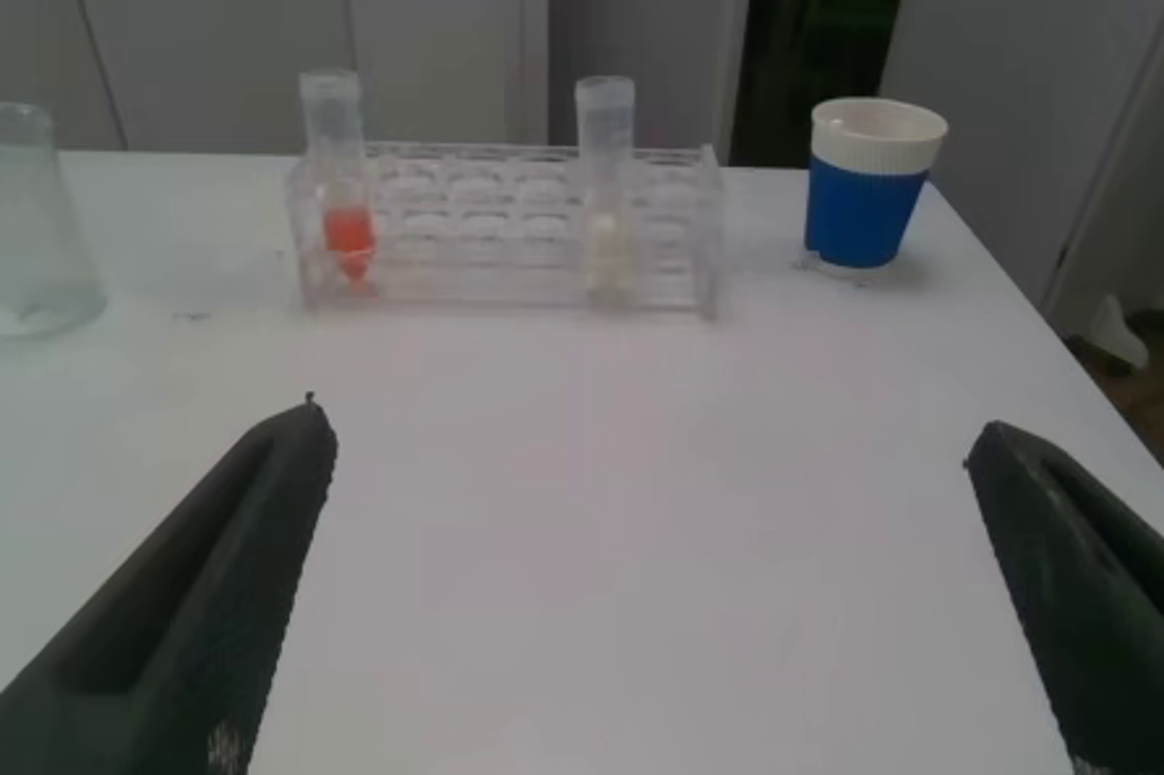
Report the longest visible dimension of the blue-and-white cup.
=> 3.9 in.
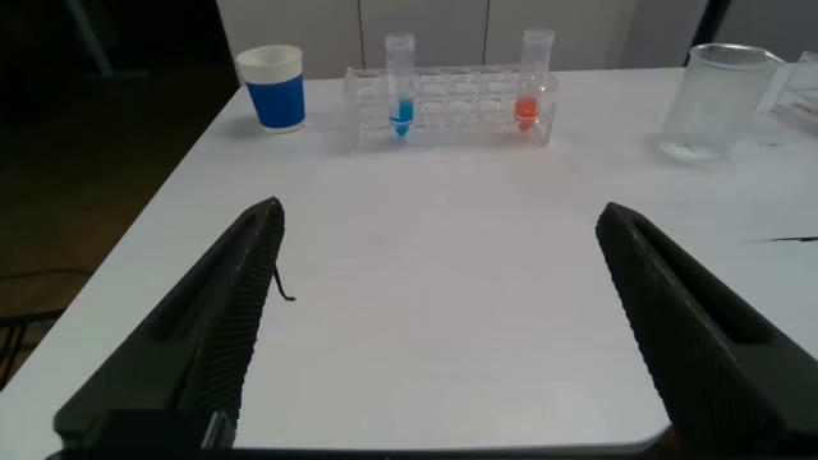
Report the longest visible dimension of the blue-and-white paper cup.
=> 4.2 in.
